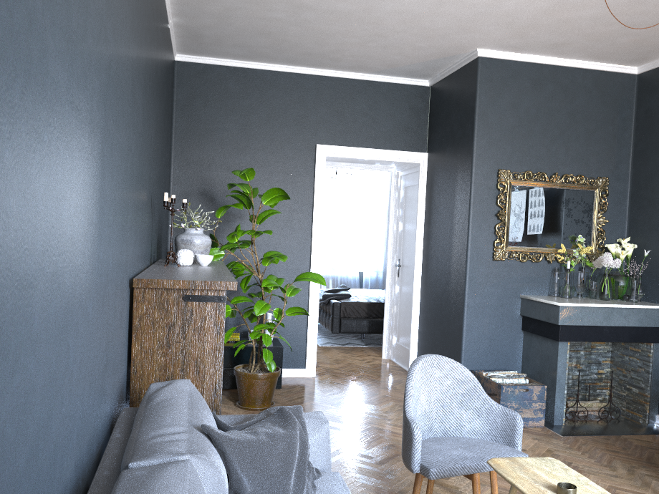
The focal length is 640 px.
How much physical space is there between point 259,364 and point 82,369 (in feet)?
11.0

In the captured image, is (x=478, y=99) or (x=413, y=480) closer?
(x=413, y=480)

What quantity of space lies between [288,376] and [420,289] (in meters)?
1.58

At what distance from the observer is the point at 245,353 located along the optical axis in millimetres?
5592

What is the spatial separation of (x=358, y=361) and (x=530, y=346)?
2.28m

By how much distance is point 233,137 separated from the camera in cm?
604

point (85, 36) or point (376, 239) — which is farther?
point (376, 239)

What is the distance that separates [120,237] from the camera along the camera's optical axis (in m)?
2.44

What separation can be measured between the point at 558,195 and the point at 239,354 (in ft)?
10.1

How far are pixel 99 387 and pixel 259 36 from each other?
3.87 metres

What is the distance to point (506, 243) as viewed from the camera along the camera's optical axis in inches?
211

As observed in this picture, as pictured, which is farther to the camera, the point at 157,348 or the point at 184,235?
the point at 184,235

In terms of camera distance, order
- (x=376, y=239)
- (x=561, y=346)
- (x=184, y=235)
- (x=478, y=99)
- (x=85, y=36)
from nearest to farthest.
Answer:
(x=85, y=36)
(x=184, y=235)
(x=561, y=346)
(x=478, y=99)
(x=376, y=239)

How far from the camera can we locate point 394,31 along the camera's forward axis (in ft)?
16.2

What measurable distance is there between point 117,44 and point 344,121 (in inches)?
166

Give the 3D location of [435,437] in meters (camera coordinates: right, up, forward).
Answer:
(0.54, -0.97, 3.20)

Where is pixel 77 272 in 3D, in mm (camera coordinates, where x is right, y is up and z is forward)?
(-632, -64, 1594)

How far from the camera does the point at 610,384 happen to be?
5.56m

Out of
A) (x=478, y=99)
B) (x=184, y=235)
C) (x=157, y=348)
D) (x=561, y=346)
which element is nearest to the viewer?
(x=157, y=348)

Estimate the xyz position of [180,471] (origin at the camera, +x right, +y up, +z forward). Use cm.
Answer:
(-37, -57, 159)

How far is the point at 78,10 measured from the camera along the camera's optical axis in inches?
58.7

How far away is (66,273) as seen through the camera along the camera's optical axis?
1.46m

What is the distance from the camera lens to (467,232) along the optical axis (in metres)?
5.35
